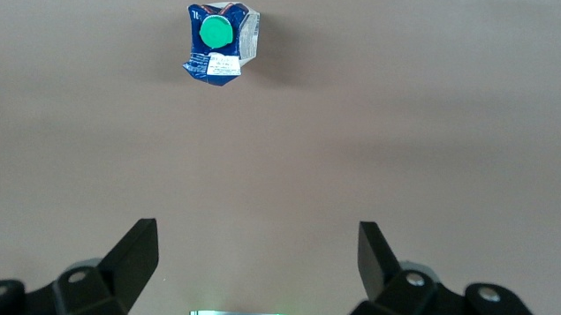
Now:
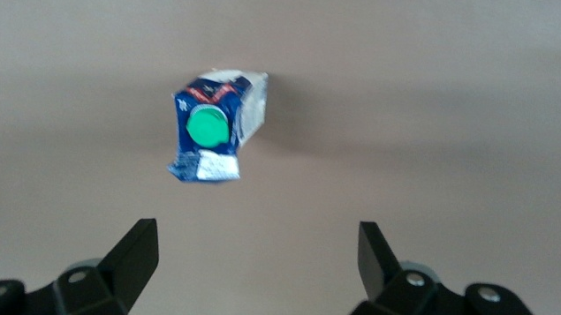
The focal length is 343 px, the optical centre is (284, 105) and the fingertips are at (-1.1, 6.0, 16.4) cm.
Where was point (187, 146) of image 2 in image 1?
[199, 48]
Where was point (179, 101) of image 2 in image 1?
[193, 12]
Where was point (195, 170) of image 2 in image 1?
[205, 68]
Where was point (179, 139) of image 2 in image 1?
[193, 42]
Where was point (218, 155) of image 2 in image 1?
[224, 56]
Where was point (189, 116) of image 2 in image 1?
[201, 23]
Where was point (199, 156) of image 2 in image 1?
[208, 58]
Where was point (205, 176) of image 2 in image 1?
[213, 73]
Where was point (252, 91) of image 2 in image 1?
[248, 22]
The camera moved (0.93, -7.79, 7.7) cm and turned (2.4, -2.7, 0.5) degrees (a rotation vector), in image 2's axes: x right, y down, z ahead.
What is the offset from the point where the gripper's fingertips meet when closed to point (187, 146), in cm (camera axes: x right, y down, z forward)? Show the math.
Match in image 1: (199, 48)
Lens distortion: small
With the camera's turn undone = (199, 48) rotated by (-2.4, 2.7, -0.5) degrees = (216, 64)
Shift in y = 64 − 146 = -82 px
Pixels from centre = 64 − 105 = -41 px
Depth = (focal length × move down − pixels from centre × move ahead) ÷ shift = (343 × (-7.79) − (-41) × 7.7) ÷ (-82) = (-2671.97 − (-315.7)) ÷ (-82) = -2356.27 ÷ (-82) = 28.7 cm
Right of the camera = (x − centre x) × depth ÷ focal length = (187 − 284) × 28.7 ÷ 343 = -8.1 cm
Down from the camera = (y − centre y) × depth ÷ focal length = (146 − 105) × 28.7 ÷ 343 = 3.4 cm
Offset = (right, down, depth) − fingertips = (-8.1, 3.4, 28.7) − (-1.1, 6.0, 16.4) = (-7.0, -2.6, 12.3) cm
Between the fingers? no
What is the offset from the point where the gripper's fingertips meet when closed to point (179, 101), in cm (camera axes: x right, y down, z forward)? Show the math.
Match in image 1: (193, 12)
Lens distortion: small
With the camera's turn undone = (193, 12) rotated by (-2.4, 2.7, -0.5) degrees = (210, 29)
Shift in y = 29 − 101 = -72 px
Pixels from centre = 29 − 105 = -76 px
Depth = (focal length × move down − pixels from centre × move ahead) ÷ shift = (343 × (-7.79) − (-76) × 7.7) ÷ (-72) = (-2671.97 − (-585.2)) ÷ (-72) = -2086.77 ÷ (-72) = 29.0 cm
Right of the camera = (x − centre x) × depth ÷ focal length = (179 − 284) × 29.0 ÷ 343 = -8.9 cm
Down from the camera = (y − centre y) × depth ÷ focal length = (101 − 105) × 29.0 ÷ 343 = -0.3 cm
Offset = (right, down, depth) − fingertips = (-8.9, -0.3, 29.0) − (-1.1, 6.0, 16.4) = (-7.8, -6.3, 12.6) cm
Between the fingers? no
